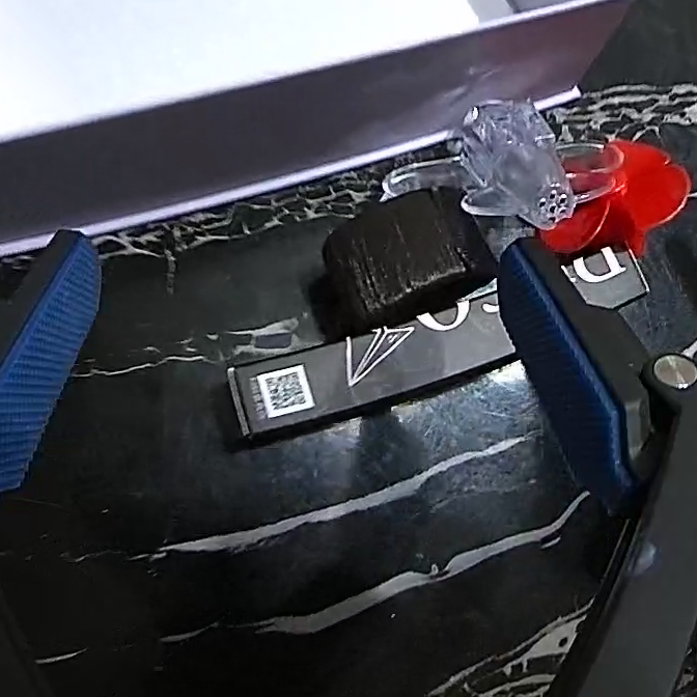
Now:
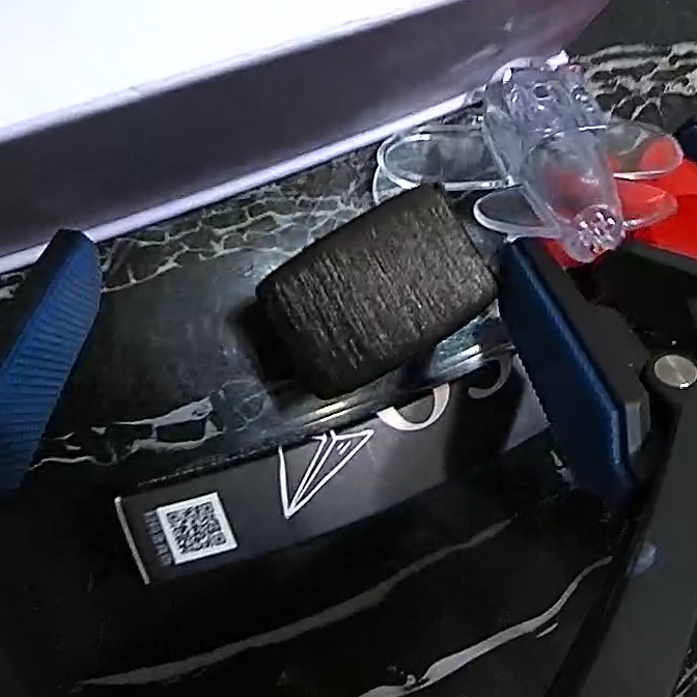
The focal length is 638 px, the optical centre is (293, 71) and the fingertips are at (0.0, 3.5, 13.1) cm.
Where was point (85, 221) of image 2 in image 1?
[216, 186]
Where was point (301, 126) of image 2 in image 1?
[372, 128]
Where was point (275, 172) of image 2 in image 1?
[354, 162]
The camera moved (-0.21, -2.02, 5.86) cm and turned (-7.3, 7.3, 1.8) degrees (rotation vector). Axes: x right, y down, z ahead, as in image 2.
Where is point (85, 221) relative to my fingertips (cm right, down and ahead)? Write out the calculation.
Same point in image 1: (216, 186)
Lens distortion: noticeable, but triangulation still works here
Without the rotation = (216, 186) rotated by (7.3, -7.3, -1.8) degrees = (136, 109)
Disparity in y = 109 - 221 = -112 px
Pixels from centre = 109 - 71 = 38 px
Depth = (focal length · move down - pixels from centre · move ahead) / disparity = (638 · (-2.02) - 38 · 5.86) / (-112) = (-1288.76 - 222.68) / (-112) = -1511.44 / (-112) = 13.5 cm
Right of the camera ≈ -4.7 cm
Down from the camera ≈ 3.4 cm
From the fingertips = (right, down, depth) - fingertips = (-4.7, 3.4, 13.5) - (0.0, 3.5, 13.1) = (-4.7, -0.1, 0.4) cm
Between the fingers? maybe
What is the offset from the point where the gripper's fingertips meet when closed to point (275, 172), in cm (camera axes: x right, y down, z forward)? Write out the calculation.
Same point in image 1: (354, 162)
Lens distortion: small
Without the rotation = (354, 162) rotated by (7.3, -7.3, -1.8) degrees = (274, 79)
Disparity in y = 79 - 172 = -93 px
Pixels from centre = 79 - 71 = 8 px
Depth = (focal length · move down - pixels from centre · move ahead) / disparity = (638 · (-2.02) - 8 · 5.86) / (-93) = (-1288.76 - 46.88) / (-93) = -1335.64 / (-93) = 14.4 cm
Right of the camera = (x - centre x) · depth / focal length = (275 - 293) · 14.4 / 638 = -0.4 cm
Down from the camera = (y - centre y) · depth / focal length = (172 - 71) · 14.4 / 638 = 2.3 cm
From the fingertips = (right, down, depth) - fingertips = (-0.4, 2.3, 14.4) - (0.0, 3.5, 13.1) = (-0.4, -1.2, 1.3) cm
Between the fingers? no
